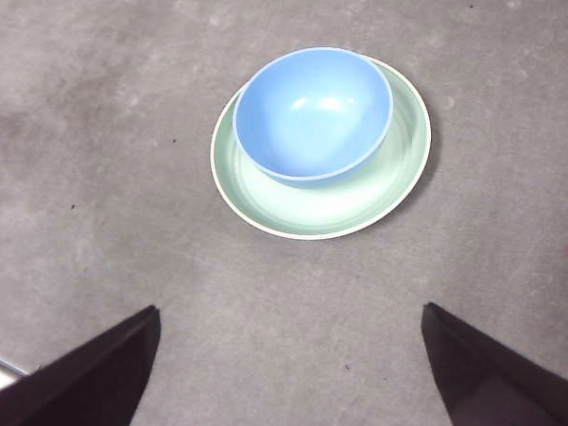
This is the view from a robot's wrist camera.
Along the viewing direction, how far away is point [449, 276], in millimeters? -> 335
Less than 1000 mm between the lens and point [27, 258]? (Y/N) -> Y.
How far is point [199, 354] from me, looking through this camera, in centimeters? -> 35.1
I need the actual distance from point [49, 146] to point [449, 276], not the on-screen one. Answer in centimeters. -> 43.8
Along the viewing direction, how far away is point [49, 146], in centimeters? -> 48.4
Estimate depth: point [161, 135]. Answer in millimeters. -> 458
